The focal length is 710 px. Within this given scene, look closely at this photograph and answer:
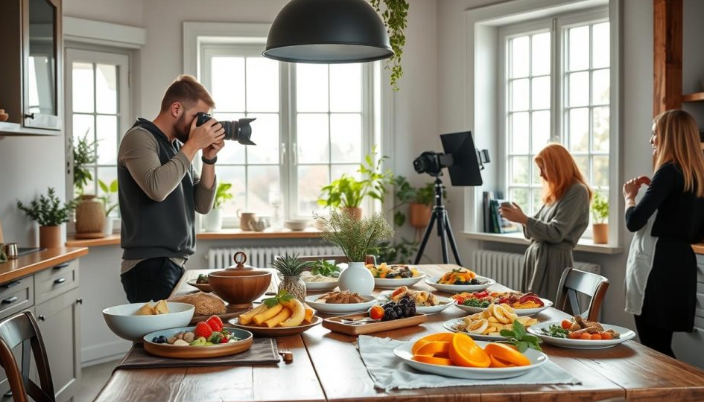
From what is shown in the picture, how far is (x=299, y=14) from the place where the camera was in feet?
8.51

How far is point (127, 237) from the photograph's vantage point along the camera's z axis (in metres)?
2.81

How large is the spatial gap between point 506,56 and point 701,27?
149 cm

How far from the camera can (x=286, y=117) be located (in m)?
5.60

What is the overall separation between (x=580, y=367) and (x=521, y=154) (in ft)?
12.3

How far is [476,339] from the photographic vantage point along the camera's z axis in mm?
1901

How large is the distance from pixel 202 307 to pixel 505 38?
12.7 feet

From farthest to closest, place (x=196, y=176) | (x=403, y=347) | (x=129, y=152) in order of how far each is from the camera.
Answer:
(x=196, y=176), (x=129, y=152), (x=403, y=347)

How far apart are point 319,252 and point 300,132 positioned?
977 mm

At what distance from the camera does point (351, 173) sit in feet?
18.7

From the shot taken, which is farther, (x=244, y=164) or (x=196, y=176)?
(x=244, y=164)

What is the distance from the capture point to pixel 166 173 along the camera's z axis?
263 cm

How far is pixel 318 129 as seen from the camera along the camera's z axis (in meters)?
5.68

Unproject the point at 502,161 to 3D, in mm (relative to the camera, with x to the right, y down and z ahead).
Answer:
(1146, -298, 5431)

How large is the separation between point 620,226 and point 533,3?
162 cm

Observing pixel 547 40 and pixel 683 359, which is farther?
pixel 547 40

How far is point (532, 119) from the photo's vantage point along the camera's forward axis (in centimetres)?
521

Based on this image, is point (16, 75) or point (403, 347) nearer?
point (403, 347)

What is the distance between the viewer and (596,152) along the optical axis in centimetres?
475

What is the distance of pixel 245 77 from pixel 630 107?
2.85 metres

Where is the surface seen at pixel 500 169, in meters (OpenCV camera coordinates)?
(1.14, -0.24, 5.45)

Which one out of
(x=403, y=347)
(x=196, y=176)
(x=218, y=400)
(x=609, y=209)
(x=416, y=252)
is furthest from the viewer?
(x=416, y=252)

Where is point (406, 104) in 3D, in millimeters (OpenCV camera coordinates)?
(427, -757, 5592)
